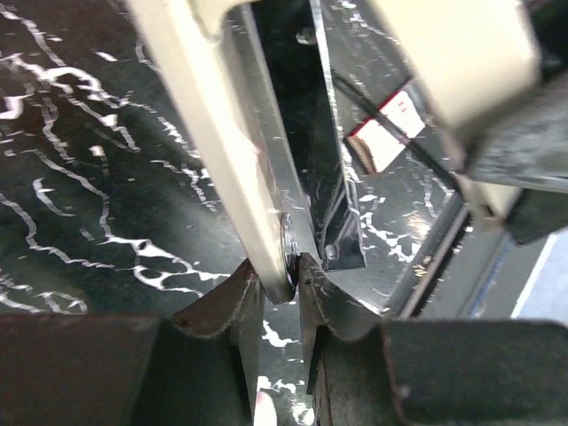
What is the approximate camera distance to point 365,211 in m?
0.303

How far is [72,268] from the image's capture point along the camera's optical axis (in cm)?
21.2

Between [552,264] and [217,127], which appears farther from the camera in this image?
[552,264]

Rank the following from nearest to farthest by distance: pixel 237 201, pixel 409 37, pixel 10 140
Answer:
pixel 409 37
pixel 237 201
pixel 10 140

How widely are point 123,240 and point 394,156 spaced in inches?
8.88

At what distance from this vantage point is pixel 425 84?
69 mm

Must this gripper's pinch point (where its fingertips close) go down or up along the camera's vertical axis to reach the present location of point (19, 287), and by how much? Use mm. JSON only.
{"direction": "down", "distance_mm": 23}

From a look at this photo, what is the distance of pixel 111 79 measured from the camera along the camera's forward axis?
217mm

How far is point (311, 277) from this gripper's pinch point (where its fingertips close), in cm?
4.0

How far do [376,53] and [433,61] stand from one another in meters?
0.267

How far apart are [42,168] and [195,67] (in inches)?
7.20

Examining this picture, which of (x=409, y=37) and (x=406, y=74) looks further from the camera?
(x=406, y=74)

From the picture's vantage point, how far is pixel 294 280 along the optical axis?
12.6 centimetres

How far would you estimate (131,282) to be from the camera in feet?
0.742

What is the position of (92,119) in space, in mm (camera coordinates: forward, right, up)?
(213, -120, 60)

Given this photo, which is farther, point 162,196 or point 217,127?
point 162,196

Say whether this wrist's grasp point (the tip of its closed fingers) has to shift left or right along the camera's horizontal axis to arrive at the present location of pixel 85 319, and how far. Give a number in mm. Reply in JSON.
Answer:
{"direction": "left", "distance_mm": 18}

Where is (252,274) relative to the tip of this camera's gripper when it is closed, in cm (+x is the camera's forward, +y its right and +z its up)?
(-3.6, -0.9, 0.0)

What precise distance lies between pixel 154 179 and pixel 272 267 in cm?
15.2

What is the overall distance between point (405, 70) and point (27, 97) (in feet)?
0.963

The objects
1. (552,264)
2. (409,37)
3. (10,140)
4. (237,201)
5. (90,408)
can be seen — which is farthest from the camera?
(552,264)

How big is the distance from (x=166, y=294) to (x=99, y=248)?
52 millimetres

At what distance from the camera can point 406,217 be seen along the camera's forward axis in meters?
0.324

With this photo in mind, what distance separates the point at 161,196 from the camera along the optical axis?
0.232 meters

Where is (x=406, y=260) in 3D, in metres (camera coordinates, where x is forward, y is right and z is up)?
(0.325, 0.115, -0.042)

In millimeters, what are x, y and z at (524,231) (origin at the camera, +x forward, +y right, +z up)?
(105, 73, -5)

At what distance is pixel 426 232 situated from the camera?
1.102ft
